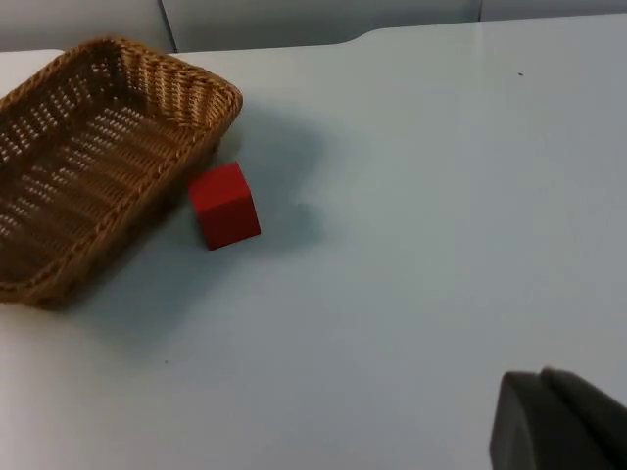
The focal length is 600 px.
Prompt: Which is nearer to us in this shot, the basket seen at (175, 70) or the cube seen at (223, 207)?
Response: The cube.

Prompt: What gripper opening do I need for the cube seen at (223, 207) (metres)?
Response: Approximately 0.05 m.

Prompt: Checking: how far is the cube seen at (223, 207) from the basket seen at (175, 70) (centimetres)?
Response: Approximately 19 cm.

